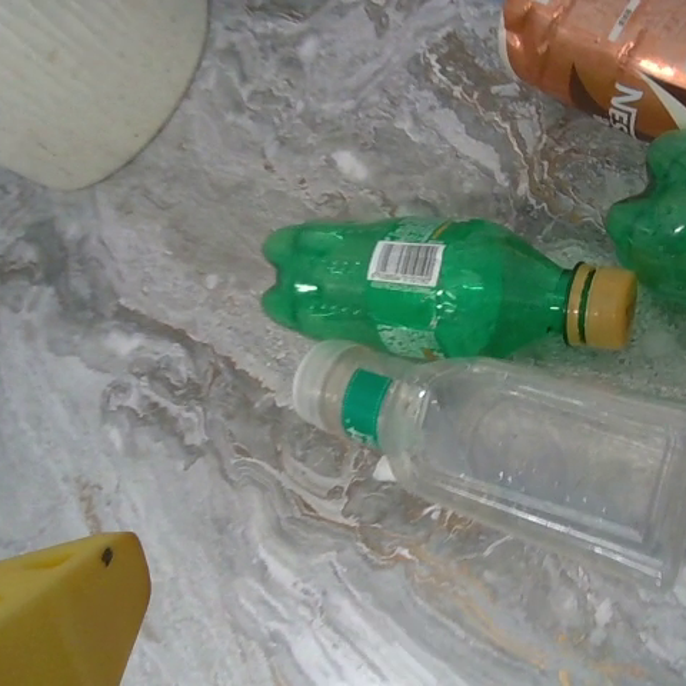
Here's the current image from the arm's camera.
Should I advise someone starting from the orange-brown bottle seen at column 656, row 67 to search to the left in the image for the green label seen at column 366, row 389?
=> yes
If the gripper moved right, as seen from its wrist camera, would that carry it toward the orange-brown bottle seen at column 656, row 67?
=> yes
If the photo is trimmed a little at a time from the top, which of the green label seen at column 366, row 389 or the orange-brown bottle seen at column 656, row 67 gets cut off first?
=> the orange-brown bottle
If the photo were rotated 90 degrees clockwise, which would be further left: the green label seen at column 366, row 389 or the orange-brown bottle seen at column 656, row 67?
=> the green label
